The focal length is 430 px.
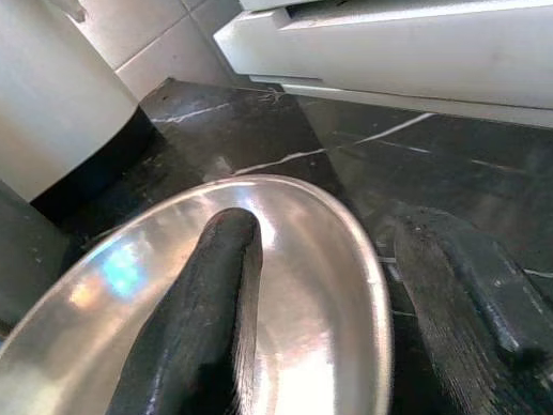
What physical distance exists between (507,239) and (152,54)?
1.651 feet

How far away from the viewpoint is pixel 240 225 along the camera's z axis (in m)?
0.089

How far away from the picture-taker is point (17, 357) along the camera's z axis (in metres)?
0.203

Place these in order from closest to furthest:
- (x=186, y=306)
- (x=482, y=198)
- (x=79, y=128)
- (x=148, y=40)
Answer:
(x=186, y=306)
(x=482, y=198)
(x=79, y=128)
(x=148, y=40)

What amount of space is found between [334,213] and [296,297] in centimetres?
3.9

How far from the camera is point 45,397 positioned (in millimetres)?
198

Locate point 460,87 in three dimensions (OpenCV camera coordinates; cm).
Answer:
(10.7, -7.0, 24.2)

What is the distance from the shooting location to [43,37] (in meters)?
0.332

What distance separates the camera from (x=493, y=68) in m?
0.217

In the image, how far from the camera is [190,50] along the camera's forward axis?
56.0 cm

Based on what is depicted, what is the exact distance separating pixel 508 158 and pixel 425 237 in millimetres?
117

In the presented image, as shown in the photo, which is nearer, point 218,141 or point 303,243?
point 303,243

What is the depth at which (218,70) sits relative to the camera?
0.587 meters

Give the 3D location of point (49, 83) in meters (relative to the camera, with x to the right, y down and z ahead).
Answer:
(-0.183, -0.100, 0.340)

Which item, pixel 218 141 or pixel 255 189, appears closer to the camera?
pixel 255 189

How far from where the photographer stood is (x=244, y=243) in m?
0.083

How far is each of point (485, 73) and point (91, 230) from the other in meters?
0.285

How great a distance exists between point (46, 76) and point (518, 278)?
0.370m

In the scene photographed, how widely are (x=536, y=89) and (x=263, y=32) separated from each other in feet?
0.794

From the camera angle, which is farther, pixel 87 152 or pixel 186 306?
pixel 87 152

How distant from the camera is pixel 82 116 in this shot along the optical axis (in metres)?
0.361

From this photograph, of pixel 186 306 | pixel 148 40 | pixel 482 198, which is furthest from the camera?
pixel 148 40

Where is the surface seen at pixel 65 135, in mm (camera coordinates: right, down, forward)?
(-177, -61, 354)
